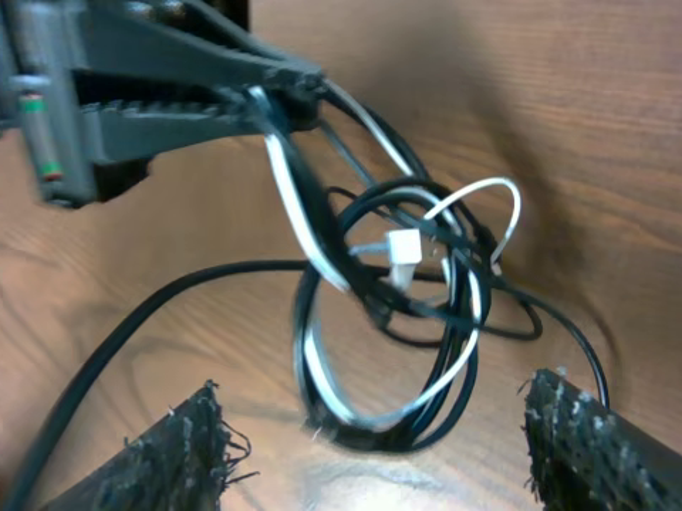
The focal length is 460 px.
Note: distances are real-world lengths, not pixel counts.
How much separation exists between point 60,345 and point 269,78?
411 millimetres

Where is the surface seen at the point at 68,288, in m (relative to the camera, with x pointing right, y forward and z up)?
(-0.276, 0.479, -0.034)

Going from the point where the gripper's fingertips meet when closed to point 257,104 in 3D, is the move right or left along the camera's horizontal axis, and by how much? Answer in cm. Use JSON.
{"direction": "left", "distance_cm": 3.2}

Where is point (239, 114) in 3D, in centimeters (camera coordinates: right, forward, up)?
(-3.5, 15.9, 4.8)

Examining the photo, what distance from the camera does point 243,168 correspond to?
1.426 feet

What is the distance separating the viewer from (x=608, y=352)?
253 millimetres

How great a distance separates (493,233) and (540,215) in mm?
32

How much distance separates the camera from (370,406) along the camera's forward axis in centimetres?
30.1

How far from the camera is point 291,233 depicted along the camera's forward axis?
382mm

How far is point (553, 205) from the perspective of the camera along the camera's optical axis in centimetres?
29.7

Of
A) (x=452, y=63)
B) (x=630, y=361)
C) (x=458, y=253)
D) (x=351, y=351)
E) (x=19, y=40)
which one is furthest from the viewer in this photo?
(x=452, y=63)

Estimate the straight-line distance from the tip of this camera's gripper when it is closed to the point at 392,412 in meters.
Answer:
0.211

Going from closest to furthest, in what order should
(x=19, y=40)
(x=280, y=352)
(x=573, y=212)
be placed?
(x=19, y=40)
(x=573, y=212)
(x=280, y=352)

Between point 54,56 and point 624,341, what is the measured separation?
0.290m

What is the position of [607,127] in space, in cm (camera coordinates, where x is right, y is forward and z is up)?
(18.0, 30.0, 8.7)

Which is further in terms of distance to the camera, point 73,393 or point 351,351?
point 73,393

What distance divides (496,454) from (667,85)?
262mm

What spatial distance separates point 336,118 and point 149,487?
376 mm

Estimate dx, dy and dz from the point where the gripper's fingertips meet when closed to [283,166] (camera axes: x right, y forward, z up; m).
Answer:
(-0.023, 0.062, 0.064)

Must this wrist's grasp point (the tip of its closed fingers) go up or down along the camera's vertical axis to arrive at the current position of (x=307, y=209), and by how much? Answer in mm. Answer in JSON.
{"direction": "up", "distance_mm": 50}

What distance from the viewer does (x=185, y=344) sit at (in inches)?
15.22

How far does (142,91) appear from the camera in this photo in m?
0.153

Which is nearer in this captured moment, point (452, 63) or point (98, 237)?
point (452, 63)

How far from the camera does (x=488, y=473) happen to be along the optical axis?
0.258 metres

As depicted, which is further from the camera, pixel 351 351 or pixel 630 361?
pixel 351 351

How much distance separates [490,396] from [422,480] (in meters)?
0.064

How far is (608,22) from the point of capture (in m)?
0.329
